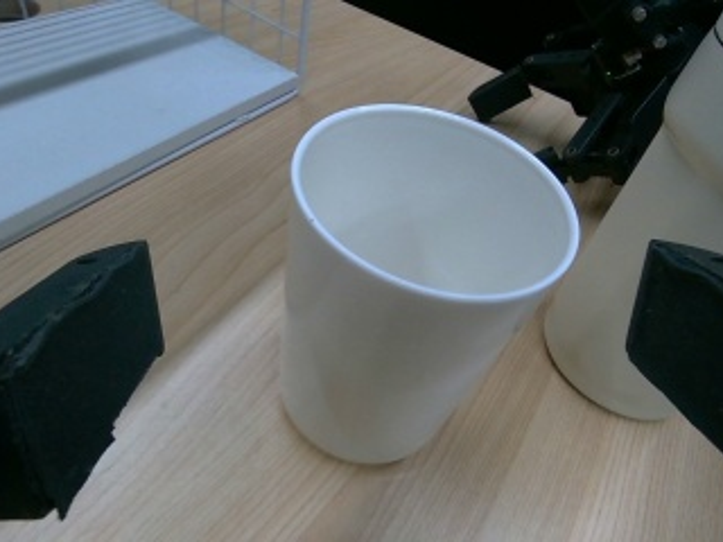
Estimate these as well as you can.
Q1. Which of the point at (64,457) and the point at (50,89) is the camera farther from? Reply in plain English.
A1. Of the point at (64,457) and the point at (50,89), the more remote from the camera is the point at (50,89).

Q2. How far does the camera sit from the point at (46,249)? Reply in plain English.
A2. The point at (46,249) sits 210 millimeters from the camera.

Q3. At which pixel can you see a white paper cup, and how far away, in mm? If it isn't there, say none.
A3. (425,296), 98 millimeters

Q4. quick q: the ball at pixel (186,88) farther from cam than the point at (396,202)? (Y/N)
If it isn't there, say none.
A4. none

